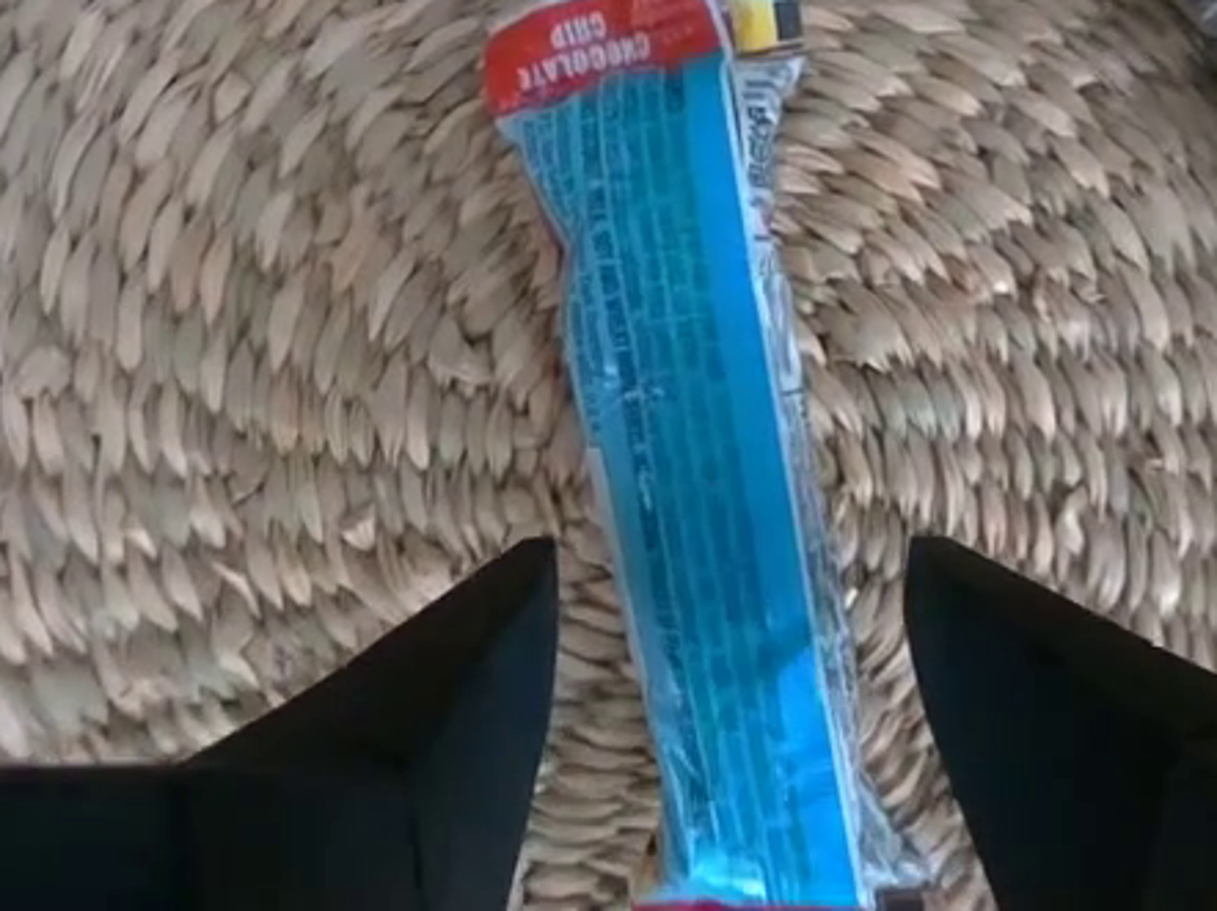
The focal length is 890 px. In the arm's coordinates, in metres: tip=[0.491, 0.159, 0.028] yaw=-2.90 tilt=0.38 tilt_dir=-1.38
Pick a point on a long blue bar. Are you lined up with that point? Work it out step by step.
Long blue bar: pixel (689, 416)
Spot straight below the gripper: (740, 568)
Offset right in the image ~ -0.007 m
Offset up in the image ~ 0.019 m
Image right, in the arm's axes = (cos(yaw), sin(yaw)) = (cos(-2.90), sin(-2.90)) = (-0.971, -0.239)
Image up, in the arm's axes = (-sin(yaw), cos(yaw)) = (0.239, -0.971)
Move = offset right * image right + offset up * image up = -0.007 * (-0.971, -0.239) + 0.019 * (0.239, -0.971) = (0.011, -0.017) m
Target = tip + move = (0.491, 0.159) + (0.011, -0.017) = (0.502, 0.142) m
Distance to move = sqrt(0.011**2 + (-0.017)**2) = 0.02025 m
Lined up (within 0.02 m)? 0.02025 >= 0.02, so no
